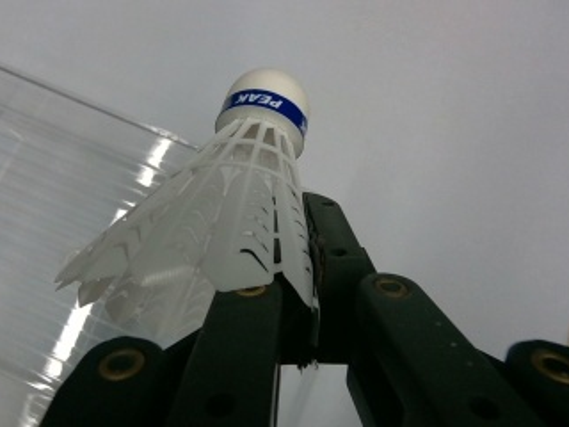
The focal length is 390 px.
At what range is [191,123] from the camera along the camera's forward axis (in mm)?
262

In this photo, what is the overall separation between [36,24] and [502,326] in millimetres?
381

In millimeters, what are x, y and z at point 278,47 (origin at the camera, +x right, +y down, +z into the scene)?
(-5, -121, 281)

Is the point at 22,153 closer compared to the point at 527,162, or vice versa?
the point at 22,153

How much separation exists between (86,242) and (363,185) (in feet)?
0.609

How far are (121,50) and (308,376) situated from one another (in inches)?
9.98

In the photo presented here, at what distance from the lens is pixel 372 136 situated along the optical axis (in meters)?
0.275

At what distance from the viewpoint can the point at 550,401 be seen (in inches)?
2.13

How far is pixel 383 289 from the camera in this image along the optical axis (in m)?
0.076

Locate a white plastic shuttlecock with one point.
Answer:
(235, 201)

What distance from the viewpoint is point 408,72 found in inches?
11.36

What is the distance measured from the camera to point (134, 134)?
0.839ft

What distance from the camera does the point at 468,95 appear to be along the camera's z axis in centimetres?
29.0

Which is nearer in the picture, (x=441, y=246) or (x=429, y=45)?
(x=441, y=246)

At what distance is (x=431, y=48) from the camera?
29.5 centimetres

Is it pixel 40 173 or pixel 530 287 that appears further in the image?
pixel 530 287

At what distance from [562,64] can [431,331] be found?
0.332 metres

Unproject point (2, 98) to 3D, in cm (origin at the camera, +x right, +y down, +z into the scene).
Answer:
(-19.2, -7.8, 25.0)
